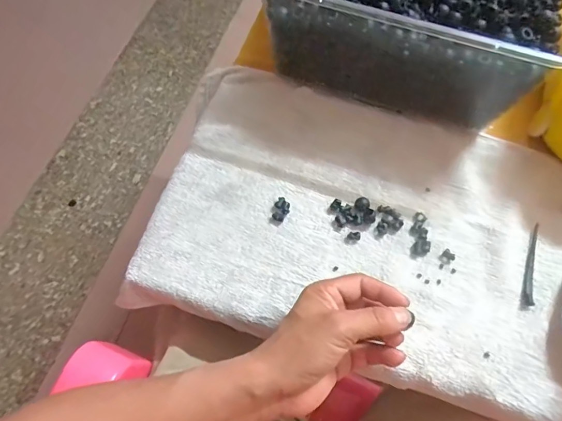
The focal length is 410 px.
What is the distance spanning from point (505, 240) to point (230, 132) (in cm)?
31.8

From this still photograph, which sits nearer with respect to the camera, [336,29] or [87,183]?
[336,29]

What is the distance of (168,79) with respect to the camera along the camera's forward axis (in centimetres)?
117.7

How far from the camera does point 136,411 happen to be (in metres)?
0.300

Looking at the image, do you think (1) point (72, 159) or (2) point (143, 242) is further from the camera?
(1) point (72, 159)

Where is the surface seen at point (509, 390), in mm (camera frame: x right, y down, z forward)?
(205, 161, 370)

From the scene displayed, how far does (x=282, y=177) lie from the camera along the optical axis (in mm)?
451

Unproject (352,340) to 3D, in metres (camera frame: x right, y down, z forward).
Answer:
(0.053, 0.096, 0.306)

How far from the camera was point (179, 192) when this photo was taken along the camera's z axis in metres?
0.436

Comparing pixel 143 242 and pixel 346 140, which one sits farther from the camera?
pixel 346 140

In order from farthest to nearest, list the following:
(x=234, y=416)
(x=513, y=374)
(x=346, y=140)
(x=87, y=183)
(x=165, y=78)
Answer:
(x=165, y=78), (x=87, y=183), (x=346, y=140), (x=513, y=374), (x=234, y=416)

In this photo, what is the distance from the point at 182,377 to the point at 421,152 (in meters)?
0.346

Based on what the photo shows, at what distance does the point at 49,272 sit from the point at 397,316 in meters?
0.840

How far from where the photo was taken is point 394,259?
417mm

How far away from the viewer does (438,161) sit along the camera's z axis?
1.542 feet

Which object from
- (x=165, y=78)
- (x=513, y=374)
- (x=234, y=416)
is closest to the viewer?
(x=234, y=416)

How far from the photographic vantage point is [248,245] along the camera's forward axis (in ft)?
1.365

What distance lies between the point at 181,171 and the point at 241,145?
7.4 cm

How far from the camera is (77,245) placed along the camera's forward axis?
935 millimetres

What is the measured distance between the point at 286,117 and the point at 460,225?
0.228 meters

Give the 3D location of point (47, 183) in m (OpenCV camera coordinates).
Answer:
(-0.572, -0.065, 1.012)

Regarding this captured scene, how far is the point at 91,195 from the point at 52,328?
0.312 m

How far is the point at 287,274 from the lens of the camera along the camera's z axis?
15.95 inches
